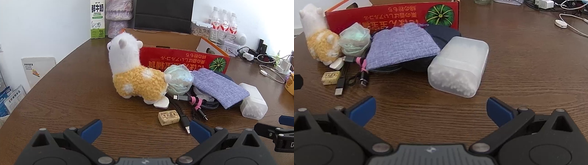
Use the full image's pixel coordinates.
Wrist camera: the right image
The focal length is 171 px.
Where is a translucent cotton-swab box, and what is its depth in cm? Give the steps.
Location: (458, 66)
Edge pixels: (434, 58), (484, 72)
Apparent span = sqrt((484 - 434)**2 + (72 - 58)**2) = 52 px
True span ~ 6.3 cm
Distance = focal length * true span / apparent span = 171 * 6.3 / 52 = 20.7 cm
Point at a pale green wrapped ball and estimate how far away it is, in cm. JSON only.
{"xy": [353, 38], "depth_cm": 26.2}
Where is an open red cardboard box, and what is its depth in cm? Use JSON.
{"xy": [394, 17], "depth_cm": 34.5}
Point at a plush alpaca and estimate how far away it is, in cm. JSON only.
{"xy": [319, 38], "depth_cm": 25.3}
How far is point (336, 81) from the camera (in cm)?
24.0
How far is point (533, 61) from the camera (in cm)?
26.1
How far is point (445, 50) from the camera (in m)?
0.225
